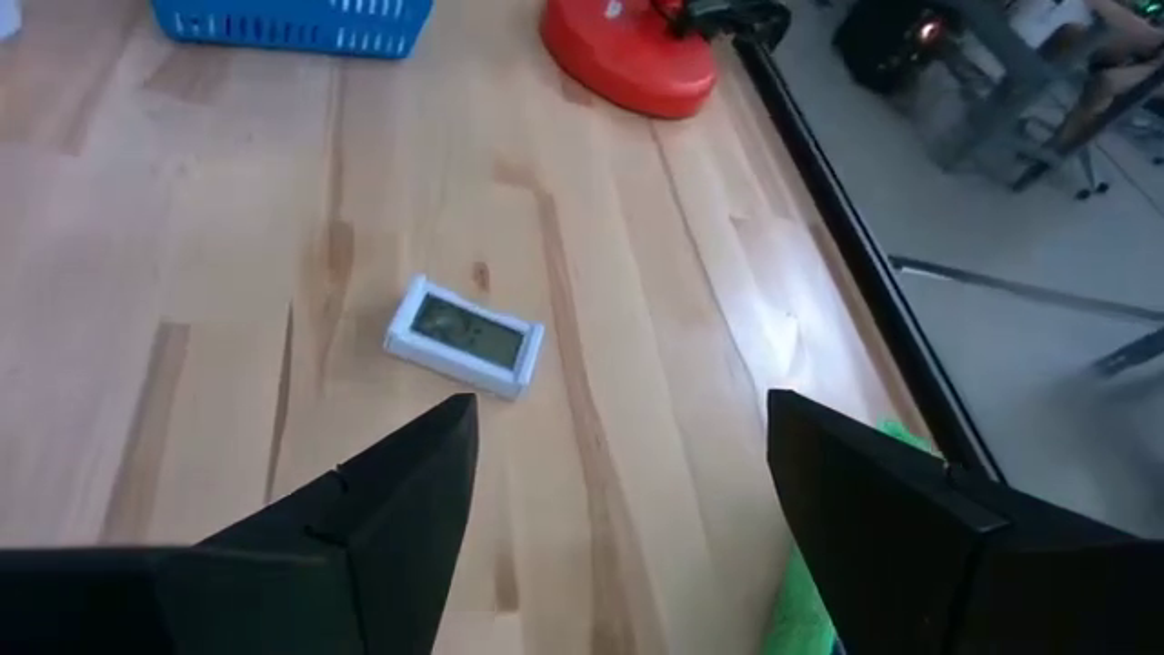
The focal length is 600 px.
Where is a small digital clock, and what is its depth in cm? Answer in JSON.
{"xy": [455, 337], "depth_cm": 25.2}
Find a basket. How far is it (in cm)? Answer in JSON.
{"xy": [366, 28], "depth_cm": 33.1}
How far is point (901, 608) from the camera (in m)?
0.070
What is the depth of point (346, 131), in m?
0.313
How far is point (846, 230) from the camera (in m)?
0.438
